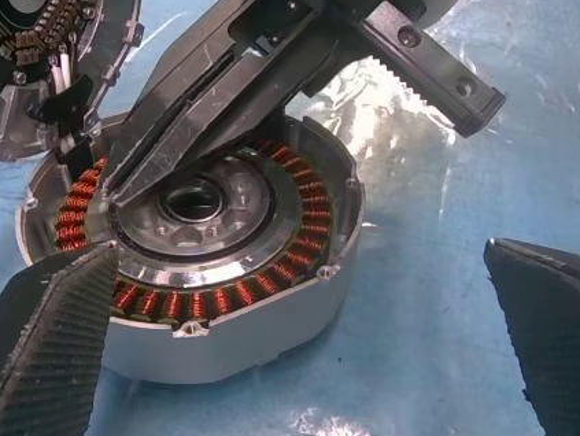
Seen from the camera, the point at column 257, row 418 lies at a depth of 13.5 cm.
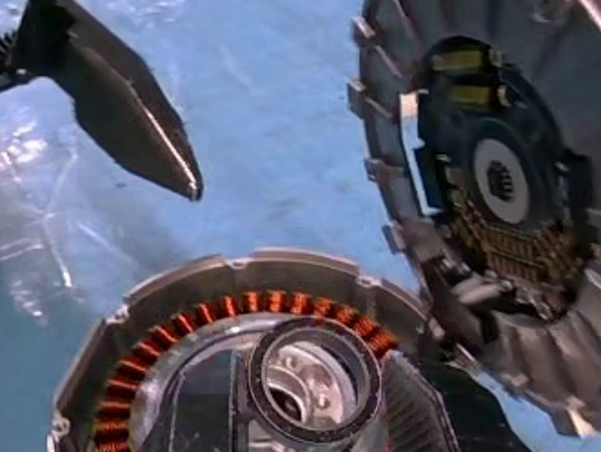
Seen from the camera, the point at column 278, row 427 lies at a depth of 14.4 cm.
